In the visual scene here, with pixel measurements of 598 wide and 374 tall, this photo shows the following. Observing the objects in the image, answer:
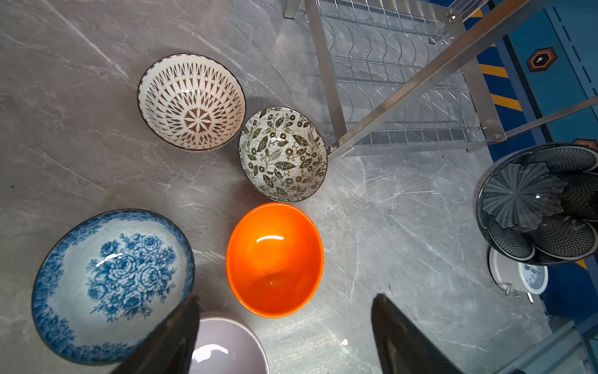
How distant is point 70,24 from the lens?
26.0 cm

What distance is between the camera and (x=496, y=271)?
0.444m

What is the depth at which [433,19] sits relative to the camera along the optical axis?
0.495 meters

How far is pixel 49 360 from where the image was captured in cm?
20.2

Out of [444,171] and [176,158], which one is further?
[444,171]

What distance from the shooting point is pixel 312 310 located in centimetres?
30.7

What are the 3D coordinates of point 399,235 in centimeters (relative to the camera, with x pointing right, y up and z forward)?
(16.7, -7.5, 39.0)

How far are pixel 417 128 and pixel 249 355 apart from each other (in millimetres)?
461

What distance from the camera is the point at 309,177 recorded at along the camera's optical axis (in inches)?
12.10

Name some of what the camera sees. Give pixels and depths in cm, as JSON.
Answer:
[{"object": "floral bowl", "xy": [111, 285], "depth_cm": 22.2}, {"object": "orange bowl", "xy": [274, 261], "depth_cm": 28.4}, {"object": "grey counter", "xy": [390, 209], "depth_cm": 39.5}, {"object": "lilac bowl", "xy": [227, 352], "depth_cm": 25.7}, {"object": "leaf bowl", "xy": [282, 154], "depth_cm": 32.4}, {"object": "lattice bowl", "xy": [192, 102], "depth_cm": 28.4}]

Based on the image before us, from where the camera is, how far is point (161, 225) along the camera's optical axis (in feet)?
0.728

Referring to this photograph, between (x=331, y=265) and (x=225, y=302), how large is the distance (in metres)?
0.150

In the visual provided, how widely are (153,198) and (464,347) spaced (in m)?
0.519

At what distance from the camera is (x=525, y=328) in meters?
0.459

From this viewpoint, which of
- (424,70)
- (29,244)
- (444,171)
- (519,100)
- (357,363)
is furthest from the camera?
(519,100)

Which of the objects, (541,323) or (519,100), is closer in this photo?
(541,323)

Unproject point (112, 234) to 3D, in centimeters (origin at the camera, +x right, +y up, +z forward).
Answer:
(-18.9, -4.5, 21.9)

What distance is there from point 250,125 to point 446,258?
0.402 metres
